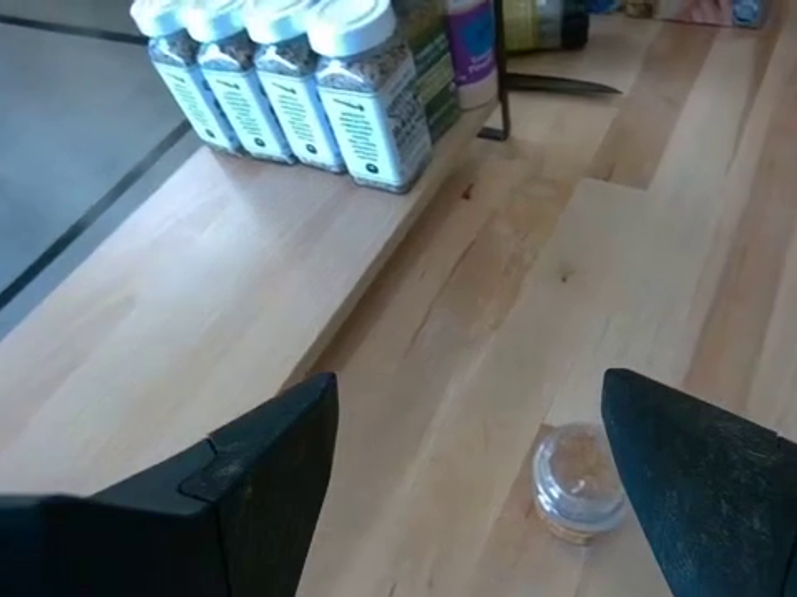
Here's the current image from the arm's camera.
- Which side edge of the image does the white-lidded jar located at [158, 24] fail to be nearer to than the white lid located at [351, 27], right or left?
= right
- A lid slides in horizontally and hides the white lid located at [351, 27] only after hiding the white-lidded jar located at [158, 24]. From which side of the image does it enter: left or right?
= left
